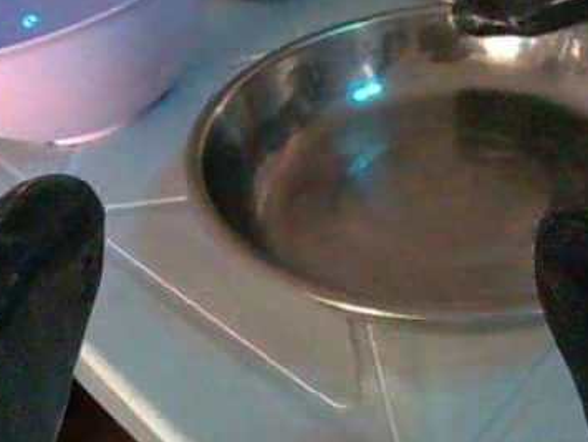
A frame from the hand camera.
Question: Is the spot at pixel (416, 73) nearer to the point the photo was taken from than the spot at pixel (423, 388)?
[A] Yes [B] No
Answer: B

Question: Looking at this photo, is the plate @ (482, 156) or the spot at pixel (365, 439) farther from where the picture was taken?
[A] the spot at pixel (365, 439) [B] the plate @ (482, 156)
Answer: B

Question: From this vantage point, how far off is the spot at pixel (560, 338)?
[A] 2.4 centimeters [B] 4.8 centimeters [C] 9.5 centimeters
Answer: C

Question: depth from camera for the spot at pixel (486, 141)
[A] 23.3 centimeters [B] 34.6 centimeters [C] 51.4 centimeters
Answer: A

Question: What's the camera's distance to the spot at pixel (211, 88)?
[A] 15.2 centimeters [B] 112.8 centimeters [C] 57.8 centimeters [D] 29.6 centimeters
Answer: D

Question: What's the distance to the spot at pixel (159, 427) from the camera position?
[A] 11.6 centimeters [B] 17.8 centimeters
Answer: B

